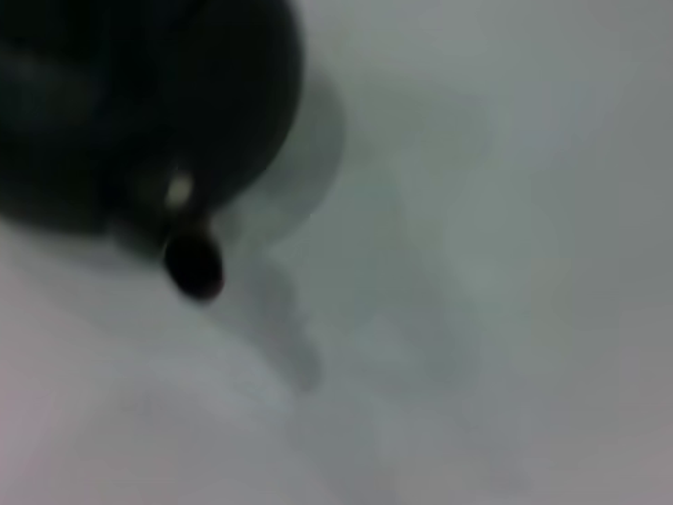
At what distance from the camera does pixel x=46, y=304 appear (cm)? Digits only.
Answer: 29.3
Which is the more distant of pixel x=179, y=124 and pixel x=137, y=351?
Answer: pixel x=137, y=351
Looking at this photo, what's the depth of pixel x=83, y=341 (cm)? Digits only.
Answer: 28.8
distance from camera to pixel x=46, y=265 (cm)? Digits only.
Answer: 29.9
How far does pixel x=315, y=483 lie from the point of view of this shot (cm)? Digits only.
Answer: 27.6
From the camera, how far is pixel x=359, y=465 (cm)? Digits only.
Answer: 28.1
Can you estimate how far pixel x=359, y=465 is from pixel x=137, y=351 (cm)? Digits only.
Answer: 8.5
